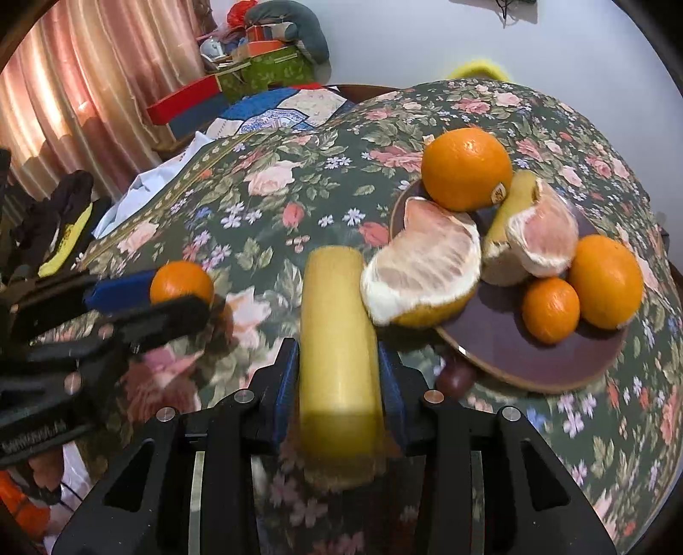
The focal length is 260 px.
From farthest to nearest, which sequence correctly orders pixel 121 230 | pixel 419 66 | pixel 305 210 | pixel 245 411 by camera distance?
pixel 419 66
pixel 121 230
pixel 305 210
pixel 245 411

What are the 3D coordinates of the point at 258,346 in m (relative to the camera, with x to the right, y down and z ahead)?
(-0.041, 0.034, 0.137)

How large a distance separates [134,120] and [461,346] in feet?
5.479

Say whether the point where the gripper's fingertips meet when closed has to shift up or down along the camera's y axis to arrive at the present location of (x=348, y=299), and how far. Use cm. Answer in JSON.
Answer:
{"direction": "up", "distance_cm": 2.9}

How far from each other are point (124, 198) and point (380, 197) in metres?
0.732

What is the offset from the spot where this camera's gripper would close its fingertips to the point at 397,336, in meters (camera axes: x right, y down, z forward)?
(0.033, -0.008, 0.006)

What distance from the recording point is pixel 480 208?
0.507 ft

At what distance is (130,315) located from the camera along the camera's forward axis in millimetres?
80

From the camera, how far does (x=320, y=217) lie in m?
0.183

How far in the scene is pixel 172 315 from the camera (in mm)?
93

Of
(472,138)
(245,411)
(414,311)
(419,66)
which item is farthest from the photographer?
(419,66)

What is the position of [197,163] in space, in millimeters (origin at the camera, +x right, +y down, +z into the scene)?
(-190, -167, 307)

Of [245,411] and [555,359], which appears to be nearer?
[245,411]

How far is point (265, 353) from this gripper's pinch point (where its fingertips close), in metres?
0.038

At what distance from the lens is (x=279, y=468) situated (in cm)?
9.7

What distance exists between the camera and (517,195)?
5.63 inches

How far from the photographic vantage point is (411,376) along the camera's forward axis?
0.296 ft

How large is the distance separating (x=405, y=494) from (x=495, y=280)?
0.417 feet

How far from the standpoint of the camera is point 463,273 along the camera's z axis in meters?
0.118

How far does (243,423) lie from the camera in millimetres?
68

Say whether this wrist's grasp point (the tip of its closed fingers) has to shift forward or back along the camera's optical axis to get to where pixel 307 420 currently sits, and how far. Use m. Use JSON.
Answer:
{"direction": "back", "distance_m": 0.039}

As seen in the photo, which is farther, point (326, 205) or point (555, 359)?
point (326, 205)

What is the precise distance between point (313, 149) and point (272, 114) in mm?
673

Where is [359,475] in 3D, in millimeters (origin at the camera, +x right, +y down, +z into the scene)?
(10, 72, 80)

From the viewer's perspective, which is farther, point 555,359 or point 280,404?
point 555,359

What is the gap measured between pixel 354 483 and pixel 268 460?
0.043 metres

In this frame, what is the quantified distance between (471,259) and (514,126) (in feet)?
1.095
